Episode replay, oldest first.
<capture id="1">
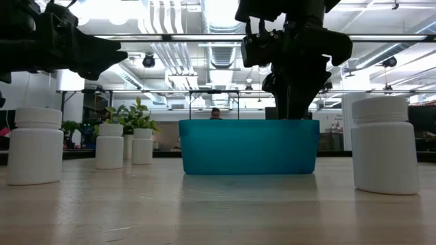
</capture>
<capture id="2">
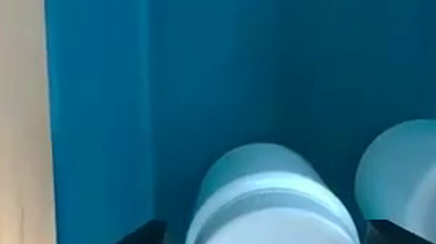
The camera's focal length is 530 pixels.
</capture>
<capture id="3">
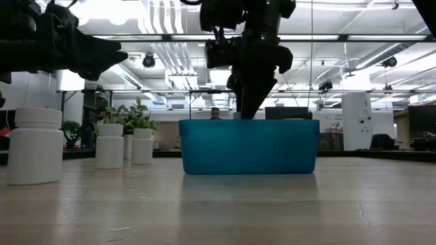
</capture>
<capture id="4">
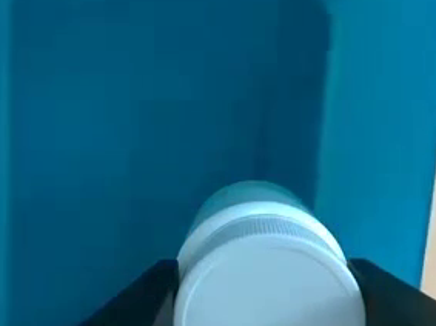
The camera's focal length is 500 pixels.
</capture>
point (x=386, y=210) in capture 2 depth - 13.3 cm
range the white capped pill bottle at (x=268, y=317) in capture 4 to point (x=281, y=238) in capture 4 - 1.4 cm
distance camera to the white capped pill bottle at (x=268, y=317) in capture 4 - 8.6 cm
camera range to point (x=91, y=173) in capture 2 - 16.8 cm
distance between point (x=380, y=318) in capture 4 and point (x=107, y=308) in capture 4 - 4.5 cm
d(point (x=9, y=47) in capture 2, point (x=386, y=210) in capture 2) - 12.0 cm
